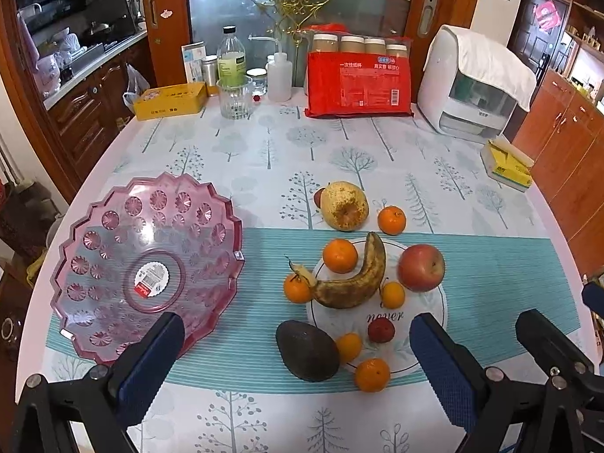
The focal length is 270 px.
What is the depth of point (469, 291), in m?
0.350
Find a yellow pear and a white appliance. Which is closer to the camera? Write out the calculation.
Yellow pear: at (345, 205), depth ≈ 35.4 cm
White appliance: at (471, 86), depth ≈ 47.1 cm
Depths: 35.4 < 47.1
Closer: yellow pear
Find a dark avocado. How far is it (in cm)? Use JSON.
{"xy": [306, 349], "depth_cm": 25.5}
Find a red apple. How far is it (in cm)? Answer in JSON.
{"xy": [421, 267], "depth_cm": 31.5}
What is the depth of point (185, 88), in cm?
58.1
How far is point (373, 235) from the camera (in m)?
0.363
